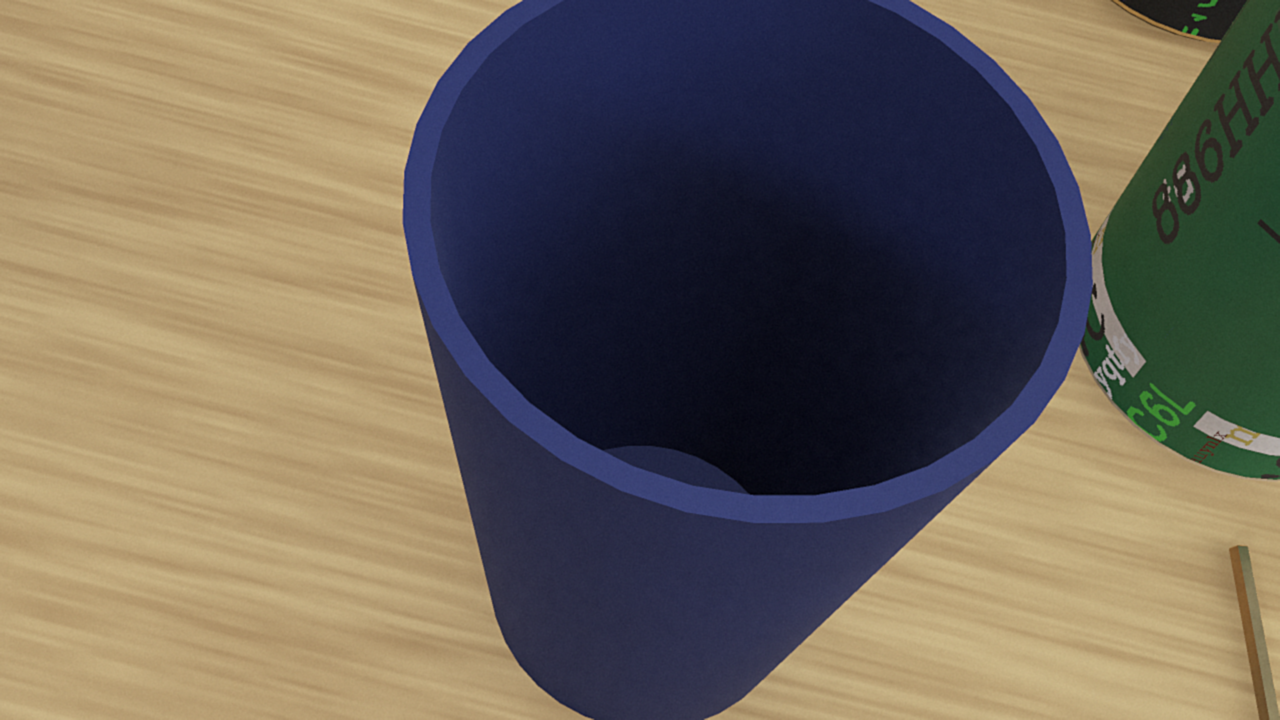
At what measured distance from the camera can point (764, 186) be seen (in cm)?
21.5

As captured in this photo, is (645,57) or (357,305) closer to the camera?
(645,57)

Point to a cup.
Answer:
(726, 318)

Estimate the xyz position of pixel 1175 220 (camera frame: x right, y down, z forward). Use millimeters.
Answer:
(92, -24, 254)

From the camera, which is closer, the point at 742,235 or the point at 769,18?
the point at 769,18

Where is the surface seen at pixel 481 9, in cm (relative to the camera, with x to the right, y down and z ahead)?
(-3.5, -7.7, 32.7)

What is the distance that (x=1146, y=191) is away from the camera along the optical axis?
266 millimetres

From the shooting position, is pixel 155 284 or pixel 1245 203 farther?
pixel 155 284

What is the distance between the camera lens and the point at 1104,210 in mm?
317

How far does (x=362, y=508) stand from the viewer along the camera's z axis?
26.5cm

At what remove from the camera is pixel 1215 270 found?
24.8 cm

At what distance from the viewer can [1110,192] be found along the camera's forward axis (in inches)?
12.59

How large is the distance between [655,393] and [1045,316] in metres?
0.10

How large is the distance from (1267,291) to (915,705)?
0.09m

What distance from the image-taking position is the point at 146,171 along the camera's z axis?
296mm

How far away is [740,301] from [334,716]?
0.10 metres

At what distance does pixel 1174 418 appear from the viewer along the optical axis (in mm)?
276

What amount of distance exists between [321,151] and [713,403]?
10.3cm
